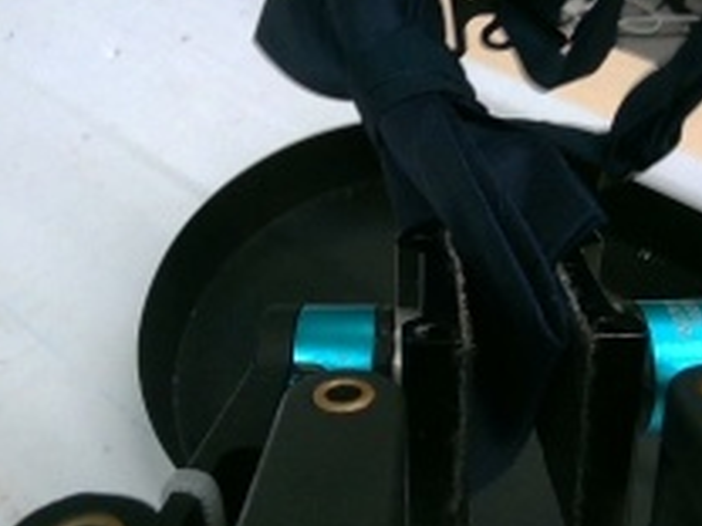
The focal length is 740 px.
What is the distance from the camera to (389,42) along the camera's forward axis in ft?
0.344

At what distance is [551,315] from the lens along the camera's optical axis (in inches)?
3.40

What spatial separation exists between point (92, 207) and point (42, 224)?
0.019 m

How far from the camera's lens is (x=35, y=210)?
290 mm

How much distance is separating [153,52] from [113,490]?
214mm

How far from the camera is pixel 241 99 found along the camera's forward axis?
1.054 ft

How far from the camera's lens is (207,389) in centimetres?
23.0

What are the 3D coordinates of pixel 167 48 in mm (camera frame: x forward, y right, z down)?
(351, -85, -101)

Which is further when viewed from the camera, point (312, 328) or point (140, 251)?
point (140, 251)

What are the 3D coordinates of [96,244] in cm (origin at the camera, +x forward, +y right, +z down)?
(27.5, -9.2, -0.7)

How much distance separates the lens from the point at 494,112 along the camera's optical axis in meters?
0.300

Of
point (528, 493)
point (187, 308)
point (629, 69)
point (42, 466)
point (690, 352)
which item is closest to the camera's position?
point (690, 352)

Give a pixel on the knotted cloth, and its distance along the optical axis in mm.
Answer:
[443, 136], 95 mm

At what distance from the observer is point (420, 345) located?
0.080 metres

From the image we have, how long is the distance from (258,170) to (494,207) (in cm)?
16.6

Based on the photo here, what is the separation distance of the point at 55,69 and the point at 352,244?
7.16 inches

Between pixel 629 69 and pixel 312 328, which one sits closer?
pixel 312 328

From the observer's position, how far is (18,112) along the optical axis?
33.0 centimetres
